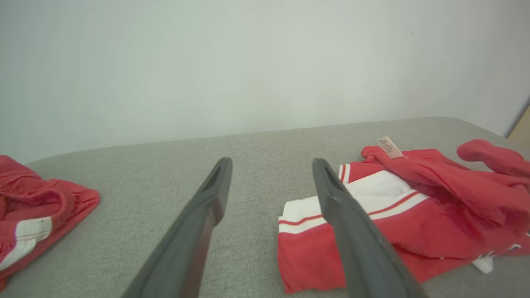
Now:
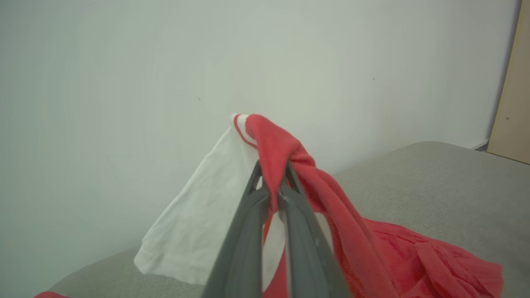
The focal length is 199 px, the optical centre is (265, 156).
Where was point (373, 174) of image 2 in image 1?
[390, 127]
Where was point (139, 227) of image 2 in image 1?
[127, 131]
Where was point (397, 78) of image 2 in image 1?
[444, 38]
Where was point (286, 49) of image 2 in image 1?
out of view
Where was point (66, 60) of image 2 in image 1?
out of view
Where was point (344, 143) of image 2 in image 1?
[364, 97]
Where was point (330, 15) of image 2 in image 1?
out of view
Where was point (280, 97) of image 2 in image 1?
[310, 18]
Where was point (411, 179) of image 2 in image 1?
[432, 139]
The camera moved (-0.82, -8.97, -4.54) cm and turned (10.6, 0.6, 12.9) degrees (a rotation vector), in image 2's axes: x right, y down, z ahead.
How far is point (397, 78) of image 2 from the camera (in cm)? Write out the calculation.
Same point in image 1: (444, 38)
Lens distortion: too large to triangulate
Depth by eye: about 73.0 cm
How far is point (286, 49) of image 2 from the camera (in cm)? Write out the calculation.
Same point in image 1: out of view, so can't triangulate
Depth by eye: about 56.6 cm
